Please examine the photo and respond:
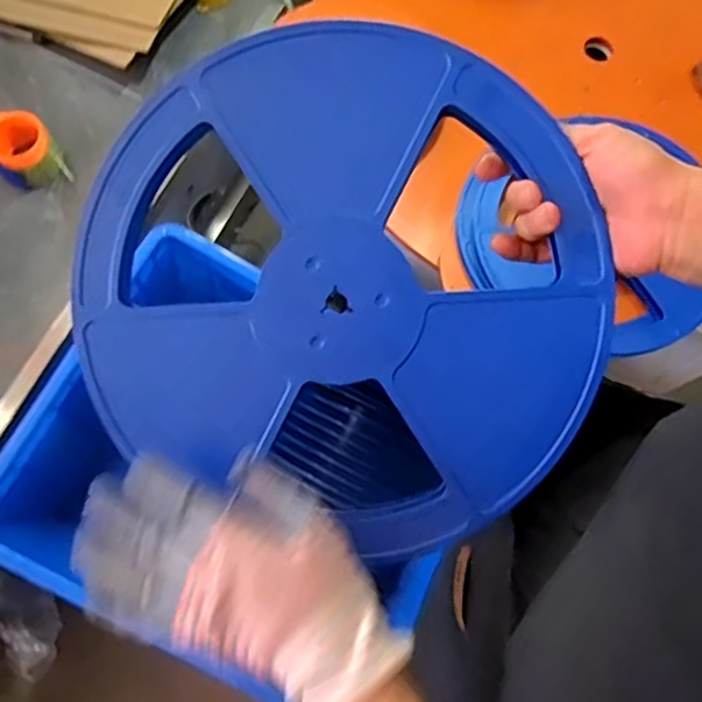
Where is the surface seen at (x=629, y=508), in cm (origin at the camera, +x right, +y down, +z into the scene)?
(12.3, 7.0, 29.1)

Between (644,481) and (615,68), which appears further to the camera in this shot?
(615,68)

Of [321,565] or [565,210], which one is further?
[565,210]

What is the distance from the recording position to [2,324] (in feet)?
2.838

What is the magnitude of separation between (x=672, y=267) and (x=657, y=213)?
3.2cm

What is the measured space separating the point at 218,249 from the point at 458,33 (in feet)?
1.666

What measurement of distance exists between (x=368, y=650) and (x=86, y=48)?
1.017 m

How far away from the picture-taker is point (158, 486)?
0.364 m

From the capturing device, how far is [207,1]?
107.9 centimetres

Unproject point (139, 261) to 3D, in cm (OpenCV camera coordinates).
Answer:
(-29.7, -12.6, 93.2)

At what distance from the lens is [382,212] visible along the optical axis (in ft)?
1.306

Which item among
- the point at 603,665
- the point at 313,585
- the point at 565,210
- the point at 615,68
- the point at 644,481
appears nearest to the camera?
the point at 603,665

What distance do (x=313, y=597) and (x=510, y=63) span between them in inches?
37.29

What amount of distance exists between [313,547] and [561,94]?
906 millimetres

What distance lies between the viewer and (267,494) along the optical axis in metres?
0.360

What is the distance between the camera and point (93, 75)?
102.5cm

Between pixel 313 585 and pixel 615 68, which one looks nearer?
pixel 313 585

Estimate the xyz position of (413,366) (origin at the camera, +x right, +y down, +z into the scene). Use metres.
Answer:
(0.039, 0.009, 0.406)

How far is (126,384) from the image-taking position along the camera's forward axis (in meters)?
0.423

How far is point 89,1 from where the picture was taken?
1.019m

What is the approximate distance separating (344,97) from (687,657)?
12.97 inches

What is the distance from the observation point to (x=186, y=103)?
40.1cm

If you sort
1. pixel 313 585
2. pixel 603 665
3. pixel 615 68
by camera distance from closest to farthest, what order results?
pixel 603 665 < pixel 313 585 < pixel 615 68
